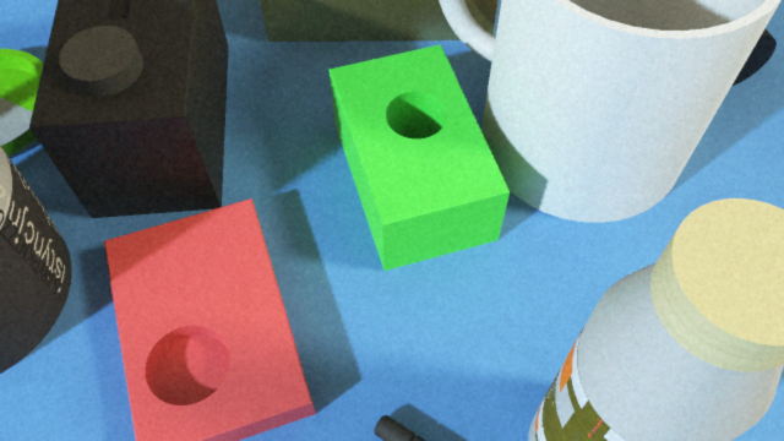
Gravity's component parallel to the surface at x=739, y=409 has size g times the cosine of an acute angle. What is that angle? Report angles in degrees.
17°
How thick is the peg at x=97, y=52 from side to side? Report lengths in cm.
2.6 centimetres
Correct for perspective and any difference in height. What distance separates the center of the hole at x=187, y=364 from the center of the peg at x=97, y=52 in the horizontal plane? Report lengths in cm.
9.8 centimetres
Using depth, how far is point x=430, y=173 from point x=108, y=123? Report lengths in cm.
11.2 centimetres
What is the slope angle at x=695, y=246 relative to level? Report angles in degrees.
0°
